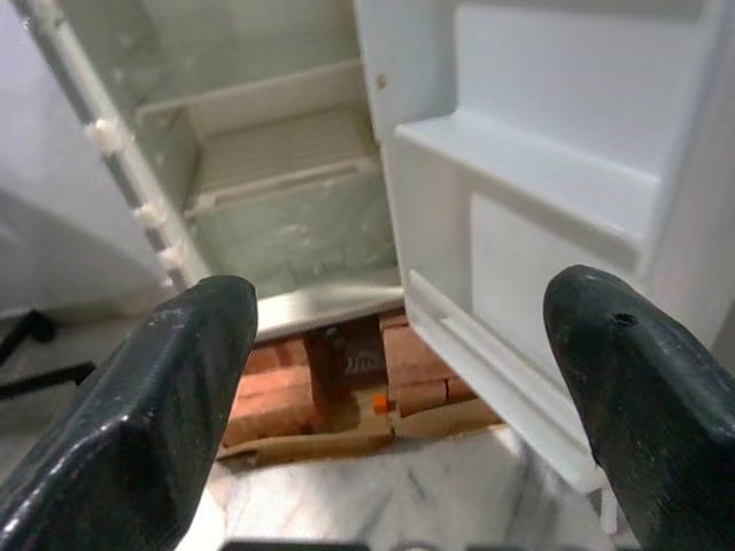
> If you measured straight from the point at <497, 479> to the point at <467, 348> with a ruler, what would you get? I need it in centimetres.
35 cm.
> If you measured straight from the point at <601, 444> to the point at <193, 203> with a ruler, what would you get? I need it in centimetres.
77 cm.
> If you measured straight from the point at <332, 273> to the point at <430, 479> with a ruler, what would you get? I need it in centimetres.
42 cm.
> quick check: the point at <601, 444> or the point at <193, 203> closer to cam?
The point at <601, 444>.
